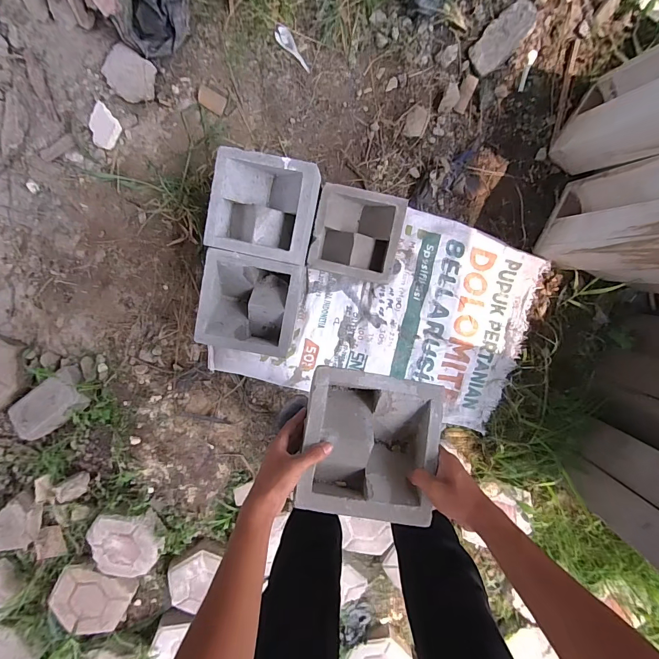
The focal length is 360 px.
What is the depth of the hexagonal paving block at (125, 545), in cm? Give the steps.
Edges: (86, 541), (164, 541)
Physical size parallel to the image plane ≈ 20.9 cm
Size in the image = 164 - 86 = 78 px
Depth = focal length × physical size / size in the image = 360 × 20.9 / 78 = 96.5 cm
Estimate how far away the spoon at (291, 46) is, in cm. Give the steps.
Edges: (282, 24), (307, 73)
Physical size parallel to the image plane ≈ 13.1 cm
Size in the image = √((307 - 282)² + (73 - 24)²) = 55 px
Depth = focal length × physical size / size in the image = 360 × 13.1 / 55 = 85.7 cm
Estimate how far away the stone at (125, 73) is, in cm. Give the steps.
Edges: (104, 61), (154, 95)
Physical size parallel to the image plane ≈ 14.6 cm
Size in the image = √((154 - 104)² + (95 - 61)²) = 60 px
Depth = focal length × physical size / size in the image = 360 × 14.6 / 60 = 87.6 cm
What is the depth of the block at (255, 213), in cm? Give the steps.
Edges: (209, 196), (314, 217)
Physical size parallel to the image plane ≈ 23.0 cm
Size in the image = √((314 - 209)² + (217 - 196)²) = 107 px
Depth = focal length × physical size / size in the image = 360 × 23.0 / 107 = 77.4 cm
